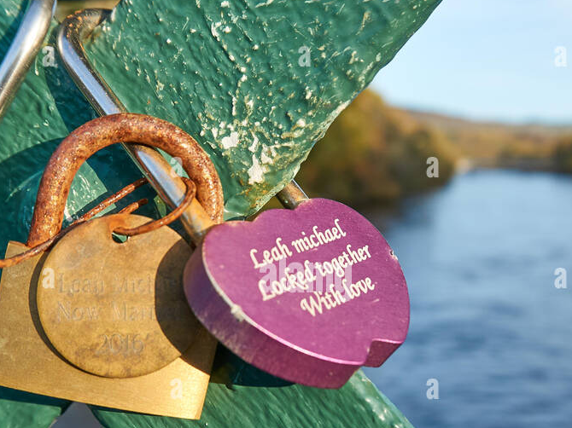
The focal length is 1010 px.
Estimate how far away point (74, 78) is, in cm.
18.0
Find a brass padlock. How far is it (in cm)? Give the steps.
Position in the image: (106, 288)
Endpoints: (90, 403), (128, 115)
Size in pixels = √((128 - 90)² + (403 - 115)²) = 290 px
Actual size ≈ 5.2 cm
Depth = focal length · actual size / size in pixels = 1010 · 5.2 / 290 = 18.1 cm
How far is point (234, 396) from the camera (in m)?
0.196
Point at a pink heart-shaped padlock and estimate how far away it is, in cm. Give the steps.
Position in the image: (301, 292)
Endpoints: (186, 267), (408, 314)
Size in pixels = √((408 - 186)² + (314 - 267)²) = 227 px
Actual size ≈ 4.0 cm
Depth = focal length · actual size / size in pixels = 1010 · 4.0 / 227 = 17.8 cm
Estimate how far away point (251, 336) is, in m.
0.169
